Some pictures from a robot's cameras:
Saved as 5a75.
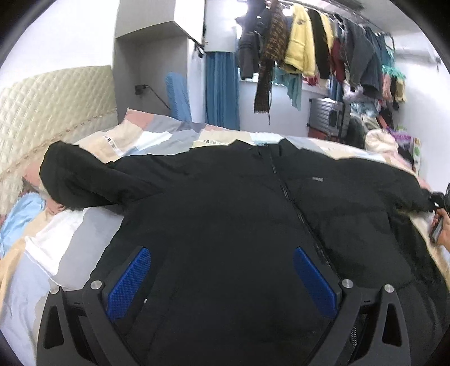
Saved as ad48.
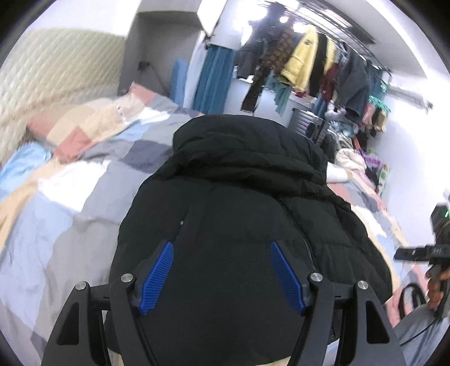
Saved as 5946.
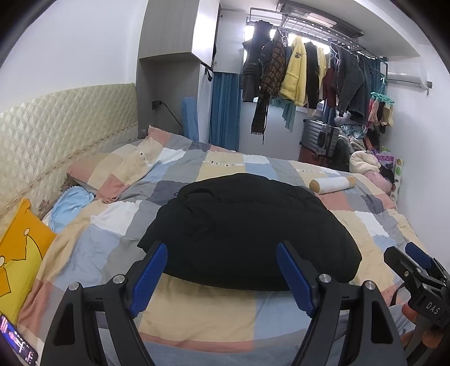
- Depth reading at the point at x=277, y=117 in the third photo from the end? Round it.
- 80 inches
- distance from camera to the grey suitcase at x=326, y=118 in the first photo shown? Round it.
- 61 inches
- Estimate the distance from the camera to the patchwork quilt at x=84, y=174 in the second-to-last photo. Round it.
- 12 inches
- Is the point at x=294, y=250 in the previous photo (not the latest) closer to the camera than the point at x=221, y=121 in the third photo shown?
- Yes
